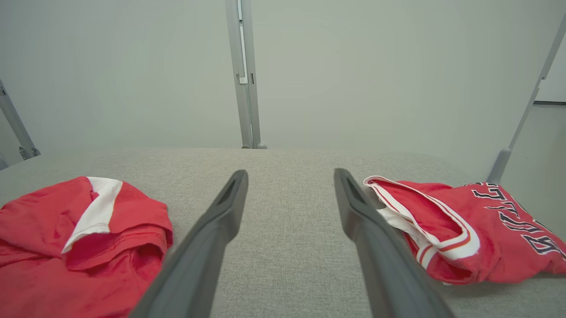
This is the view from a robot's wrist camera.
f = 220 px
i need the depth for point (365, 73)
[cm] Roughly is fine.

Somewhere near 72 centimeters.

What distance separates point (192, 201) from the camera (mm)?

About 326 millimeters.

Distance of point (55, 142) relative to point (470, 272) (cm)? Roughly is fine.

The distance is about 138 centimeters.

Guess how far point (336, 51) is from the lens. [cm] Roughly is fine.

Looks like 70 centimeters.

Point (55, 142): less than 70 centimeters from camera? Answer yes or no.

No.

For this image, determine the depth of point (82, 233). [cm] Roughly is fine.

I'd estimate 20 centimeters.

